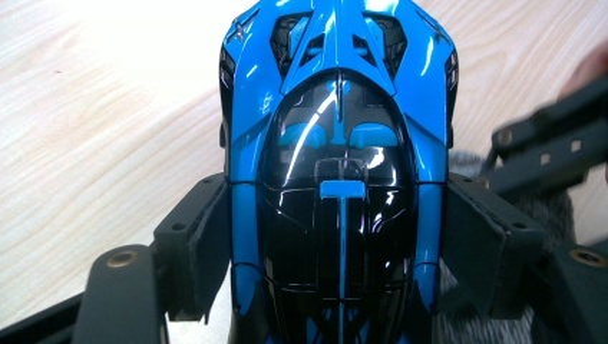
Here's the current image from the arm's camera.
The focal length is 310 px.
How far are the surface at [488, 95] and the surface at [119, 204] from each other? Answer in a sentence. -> A string stretched from the surface at [488, 95] to the surface at [119, 204] would measure 0.283 m.
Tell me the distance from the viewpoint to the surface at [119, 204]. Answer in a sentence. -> The range from the camera to the surface at [119, 204] is 0.198 m.
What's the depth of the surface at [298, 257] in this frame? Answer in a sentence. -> Measured from the camera, the surface at [298, 257] is 0.075 m away.
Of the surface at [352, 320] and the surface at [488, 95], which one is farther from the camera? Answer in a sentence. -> Between the surface at [488, 95] and the surface at [352, 320], the more distant from the lens is the surface at [488, 95].
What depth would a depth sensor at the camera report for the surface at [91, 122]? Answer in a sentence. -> The surface at [91, 122] appears at a camera distance of 0.220 m.
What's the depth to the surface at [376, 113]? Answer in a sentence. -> From the viewpoint of this photo, the surface at [376, 113] is 0.080 m away.
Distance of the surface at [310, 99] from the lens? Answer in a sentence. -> By my estimate, the surface at [310, 99] is 0.080 m from the camera.
